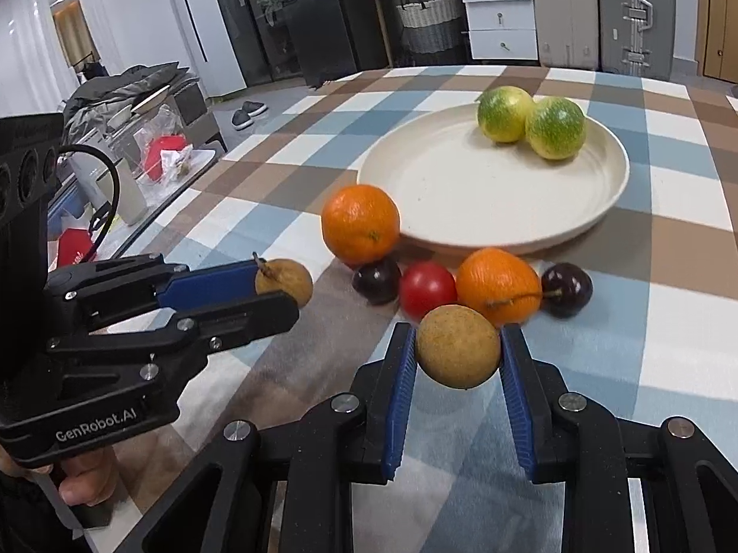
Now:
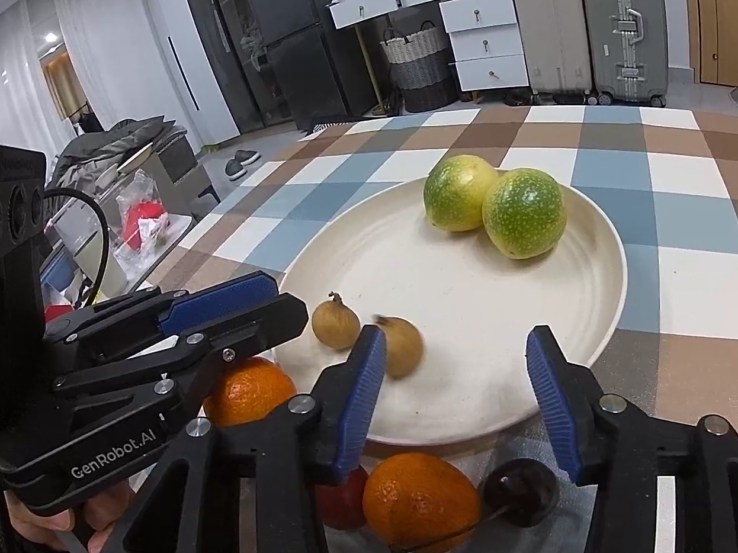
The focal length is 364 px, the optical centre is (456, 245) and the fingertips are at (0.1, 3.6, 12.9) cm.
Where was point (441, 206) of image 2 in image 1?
[493, 118]
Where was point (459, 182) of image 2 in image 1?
[509, 102]
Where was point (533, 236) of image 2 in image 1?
[564, 141]
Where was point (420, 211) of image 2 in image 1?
[470, 126]
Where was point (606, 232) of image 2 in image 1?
[615, 147]
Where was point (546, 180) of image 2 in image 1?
[574, 106]
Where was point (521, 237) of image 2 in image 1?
[555, 140]
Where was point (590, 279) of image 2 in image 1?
[601, 176]
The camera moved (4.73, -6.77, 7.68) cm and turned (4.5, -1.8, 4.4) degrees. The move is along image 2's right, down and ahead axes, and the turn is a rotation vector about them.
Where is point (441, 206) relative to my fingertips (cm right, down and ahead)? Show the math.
Same point in image 1: (493, 118)
Lens distortion: too large to triangulate
Estimated depth ≈ 25.6 cm
Right of the camera = (x - centre x) · depth / focal length = (441 - 456) · 25.6 / 364 = -1.1 cm
Down from the camera = (y - centre y) · depth / focal length = (206 - 245) · 25.6 / 364 = -2.7 cm
From the fingertips = (right, down, depth) - fingertips = (-1.1, -2.7, 25.6) - (0.1, 3.6, 12.9) = (-1.2, -6.3, 12.7) cm
Between the fingers? no
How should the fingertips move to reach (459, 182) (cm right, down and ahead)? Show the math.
Same point in image 1: (509, 102)
Lens distortion: too large to triangulate
Estimated depth ≈ 25.2 cm
Right of the camera ≈ 0.3 cm
Down from the camera ≈ -4.5 cm
From the fingertips = (right, down, depth) - fingertips = (0.3, -4.5, 25.2) - (0.1, 3.6, 12.9) = (0.2, -8.1, 12.3) cm
Between the fingers? no
